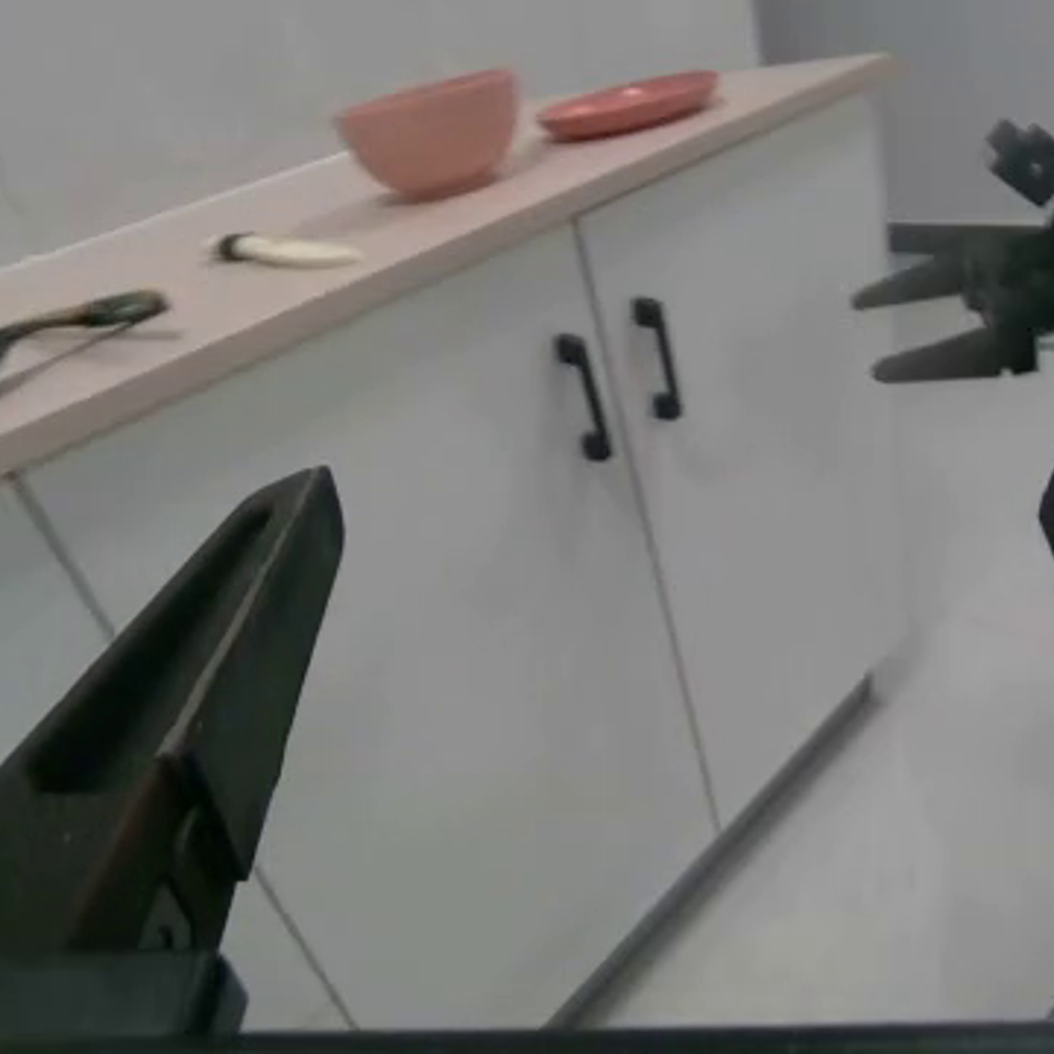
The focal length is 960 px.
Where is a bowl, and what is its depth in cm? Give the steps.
Position in the image: (431, 133)
Edge pixels: (359, 159), (518, 119)
Apparent span = sqrt((518 - 359)^2 + (159 - 119)^2) = 164 px
True span: about 12.7 cm
Distance from the camera = focal length * true span / apparent span = 960 * 12.7 / 164 = 74.3 cm
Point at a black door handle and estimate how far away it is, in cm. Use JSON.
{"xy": [645, 308], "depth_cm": 74.9}
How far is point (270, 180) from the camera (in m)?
1.112
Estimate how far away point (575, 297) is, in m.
0.728
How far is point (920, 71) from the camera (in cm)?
234.4
